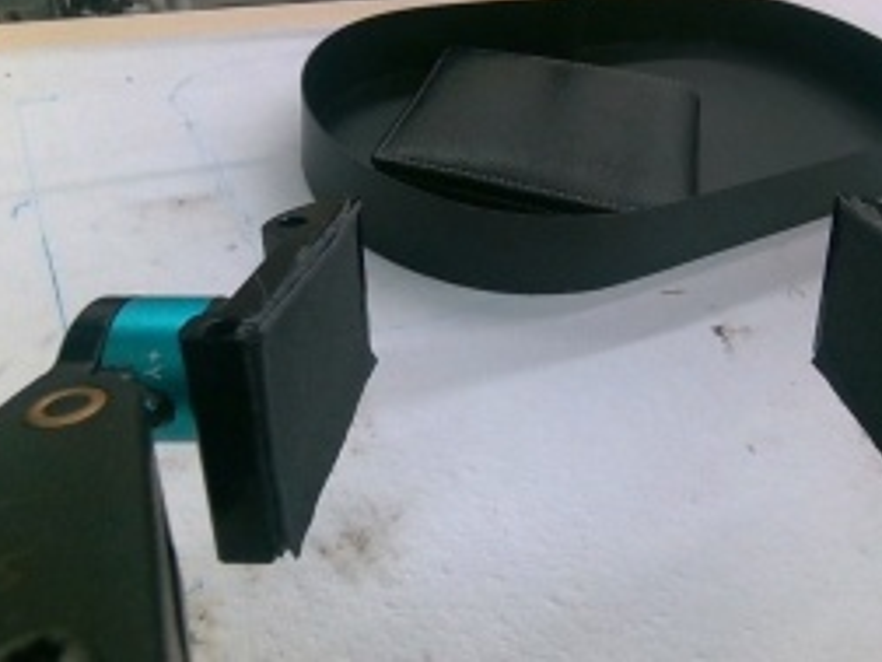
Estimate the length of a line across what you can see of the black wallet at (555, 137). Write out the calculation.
Actual span ≈ 11.1 cm
Endpoints: (402, 115), (693, 157)
Apparent span = sqrt((693 - 402)^2 + (157 - 115)^2) = 294 px
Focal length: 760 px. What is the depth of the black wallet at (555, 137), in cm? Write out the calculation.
Distance = focal length * actual span / apparent span = 760 * 11.1 / 294 = 28.7 cm
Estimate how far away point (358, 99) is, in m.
0.311
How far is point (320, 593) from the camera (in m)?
0.157
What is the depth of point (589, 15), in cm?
37.2
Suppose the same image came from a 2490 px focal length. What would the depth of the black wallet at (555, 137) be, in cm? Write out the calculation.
Distance = focal length * actual span / apparent span = 2490 * 11.1 / 294 = 94.0 cm
